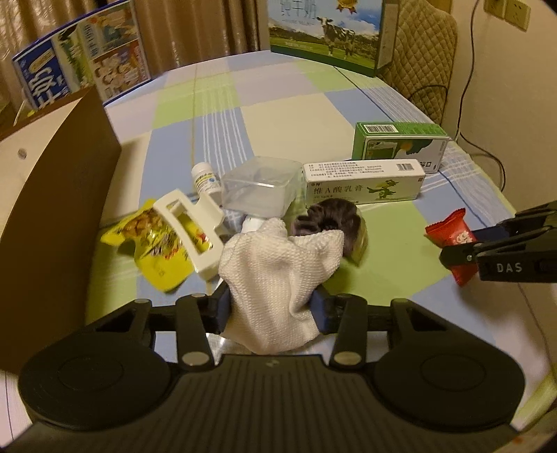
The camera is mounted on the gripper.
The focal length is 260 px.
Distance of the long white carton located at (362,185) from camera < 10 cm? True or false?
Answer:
False
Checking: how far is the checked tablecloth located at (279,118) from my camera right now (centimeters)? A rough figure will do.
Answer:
~35 cm
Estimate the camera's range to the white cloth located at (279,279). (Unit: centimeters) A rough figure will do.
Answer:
~13 cm
